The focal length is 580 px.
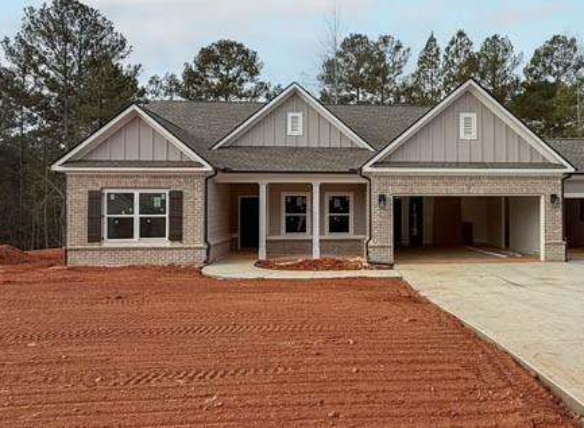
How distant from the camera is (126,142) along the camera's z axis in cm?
1641

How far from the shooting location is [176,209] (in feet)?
52.7

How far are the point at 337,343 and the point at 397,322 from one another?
1.60m

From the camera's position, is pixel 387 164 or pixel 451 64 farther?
pixel 451 64

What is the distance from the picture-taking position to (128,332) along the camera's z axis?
323 inches

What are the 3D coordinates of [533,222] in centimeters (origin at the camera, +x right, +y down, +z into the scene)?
(737, 25, 1731)

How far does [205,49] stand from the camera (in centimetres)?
3799

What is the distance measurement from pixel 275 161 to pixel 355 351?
10964 mm

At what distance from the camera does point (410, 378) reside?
228 inches

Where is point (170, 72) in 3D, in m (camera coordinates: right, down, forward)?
(-8.19, -9.63, 39.58)

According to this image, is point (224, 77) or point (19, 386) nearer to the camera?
point (19, 386)

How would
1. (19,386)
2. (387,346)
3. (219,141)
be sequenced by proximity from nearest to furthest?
1. (19,386)
2. (387,346)
3. (219,141)

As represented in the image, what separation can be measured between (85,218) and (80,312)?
272 inches

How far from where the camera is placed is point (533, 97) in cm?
3678

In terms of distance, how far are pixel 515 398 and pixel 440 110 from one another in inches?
475

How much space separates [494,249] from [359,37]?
22220mm

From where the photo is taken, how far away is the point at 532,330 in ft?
25.6

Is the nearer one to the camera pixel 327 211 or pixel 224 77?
pixel 327 211

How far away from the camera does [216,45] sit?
1506 inches

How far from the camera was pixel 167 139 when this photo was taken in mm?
16345

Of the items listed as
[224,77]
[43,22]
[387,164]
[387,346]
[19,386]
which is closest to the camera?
[19,386]

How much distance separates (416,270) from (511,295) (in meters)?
4.06

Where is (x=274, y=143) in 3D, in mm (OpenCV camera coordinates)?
(-547, -2250, 18548)
